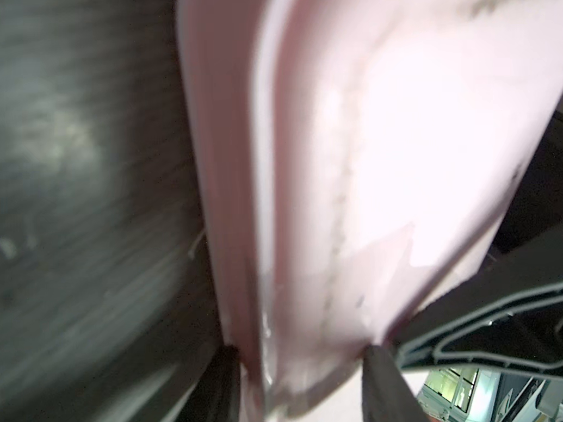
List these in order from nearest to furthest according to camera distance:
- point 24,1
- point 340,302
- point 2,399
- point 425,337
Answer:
point 24,1, point 2,399, point 340,302, point 425,337

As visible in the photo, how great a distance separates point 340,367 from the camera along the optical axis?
0.310 ft

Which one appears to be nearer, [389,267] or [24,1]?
[24,1]

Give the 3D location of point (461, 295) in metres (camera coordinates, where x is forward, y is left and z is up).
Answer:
(0.102, -0.050, -0.021)

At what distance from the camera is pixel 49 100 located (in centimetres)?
4.1

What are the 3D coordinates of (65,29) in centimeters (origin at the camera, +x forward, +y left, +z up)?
(3.9, 2.4, 1.9)

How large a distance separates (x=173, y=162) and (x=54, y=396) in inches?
1.54

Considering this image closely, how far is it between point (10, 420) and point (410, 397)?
70mm

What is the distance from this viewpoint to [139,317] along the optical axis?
0.071 meters

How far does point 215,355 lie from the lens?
0.297 feet

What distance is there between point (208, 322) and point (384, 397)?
0.141 ft

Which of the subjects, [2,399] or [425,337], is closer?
[2,399]

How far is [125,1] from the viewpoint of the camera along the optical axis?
0.141 ft

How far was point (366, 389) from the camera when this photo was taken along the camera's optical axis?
0.093m

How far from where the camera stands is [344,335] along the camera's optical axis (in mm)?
86

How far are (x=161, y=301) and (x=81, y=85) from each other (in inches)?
1.70

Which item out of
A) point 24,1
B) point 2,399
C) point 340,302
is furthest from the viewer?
point 340,302

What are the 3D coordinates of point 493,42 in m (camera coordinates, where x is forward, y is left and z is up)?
(0.054, -0.034, 0.025)

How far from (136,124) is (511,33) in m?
0.061

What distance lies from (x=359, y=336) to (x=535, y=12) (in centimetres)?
7.2

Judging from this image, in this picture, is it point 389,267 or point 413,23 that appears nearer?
point 413,23

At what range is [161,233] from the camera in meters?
0.066

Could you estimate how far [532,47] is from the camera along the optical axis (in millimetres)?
62
